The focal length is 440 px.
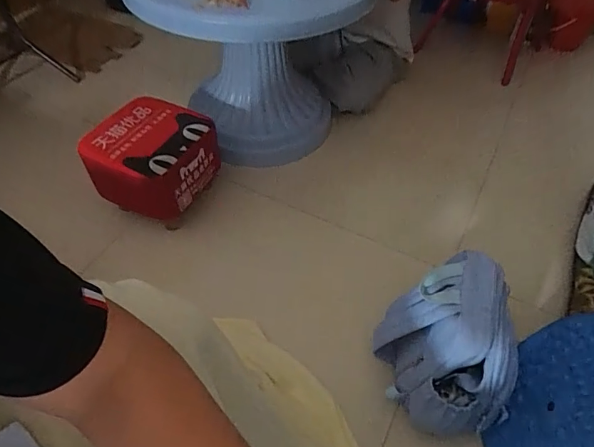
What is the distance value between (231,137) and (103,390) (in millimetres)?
1075

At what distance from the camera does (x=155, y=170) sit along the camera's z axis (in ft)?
3.30

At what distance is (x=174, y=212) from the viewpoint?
43.20 inches

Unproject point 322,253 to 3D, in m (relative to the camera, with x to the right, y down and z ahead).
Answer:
(0.072, 0.083, 1.219)

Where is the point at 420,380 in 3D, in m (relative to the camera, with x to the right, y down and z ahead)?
(0.226, 0.288, 0.793)

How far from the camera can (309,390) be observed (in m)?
0.89

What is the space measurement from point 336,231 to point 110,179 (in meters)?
0.59

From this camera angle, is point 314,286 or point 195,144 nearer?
point 195,144

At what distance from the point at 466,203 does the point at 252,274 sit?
0.85m

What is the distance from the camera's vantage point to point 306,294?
1261 mm

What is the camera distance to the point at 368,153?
162.8 cm

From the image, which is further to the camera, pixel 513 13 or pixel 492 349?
pixel 513 13

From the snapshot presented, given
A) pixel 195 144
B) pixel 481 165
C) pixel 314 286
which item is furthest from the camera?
pixel 481 165

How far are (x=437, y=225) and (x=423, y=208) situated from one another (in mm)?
89

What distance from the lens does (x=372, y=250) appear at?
1.15 metres

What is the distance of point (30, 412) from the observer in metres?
0.41

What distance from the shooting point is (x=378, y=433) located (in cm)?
105.8

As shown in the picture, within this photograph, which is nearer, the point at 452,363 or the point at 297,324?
the point at 452,363

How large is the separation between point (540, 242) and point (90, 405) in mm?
1663

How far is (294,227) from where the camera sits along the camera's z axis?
4.106 ft

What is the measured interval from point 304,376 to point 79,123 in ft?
4.80

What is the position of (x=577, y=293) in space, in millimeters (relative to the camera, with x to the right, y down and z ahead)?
(671, 166, 1036)

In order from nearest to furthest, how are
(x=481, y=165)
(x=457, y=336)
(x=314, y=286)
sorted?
(x=457, y=336)
(x=314, y=286)
(x=481, y=165)
